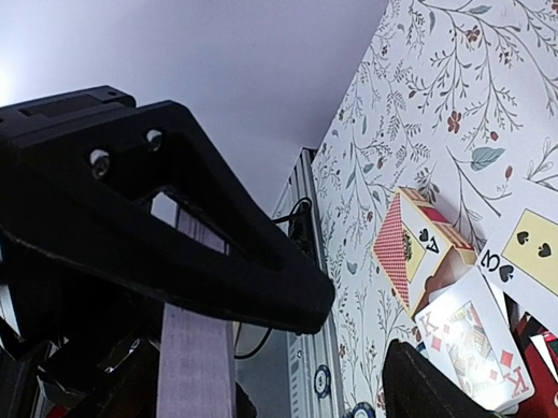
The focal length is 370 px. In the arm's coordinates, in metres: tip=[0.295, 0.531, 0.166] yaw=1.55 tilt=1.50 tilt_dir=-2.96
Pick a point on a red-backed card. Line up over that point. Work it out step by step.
Red-backed card: pixel (545, 416)
Spot straight below the gripper: (271, 365)
Gap right in the picture ≈ -0.024 m, ignoring height (the point only appears right of the landing spot because of the viewpoint)
Gap up in the picture ≈ -0.021 m
Picture right, in the arm's axes = (cos(yaw), sin(yaw)) = (cos(1.55), sin(1.55)) = (0.021, 1.000)
Picture up, in the arm's axes = (-sin(yaw), cos(yaw)) = (-1.000, 0.021)
Move = gap right × picture right + gap up × picture up = -0.024 × (0.021, 1.000) + (-0.021) × (-1.000, 0.021) = (0.020, -0.024) m
Goal = tip + move = (0.295, 0.531) + (0.020, -0.024) = (0.315, 0.507) m
Distance to move = √(0.020² + (-0.024)²) = 0.031 m
Lined up to begin with (within 0.02 m)? 0.031 ≥ 0.02, so no
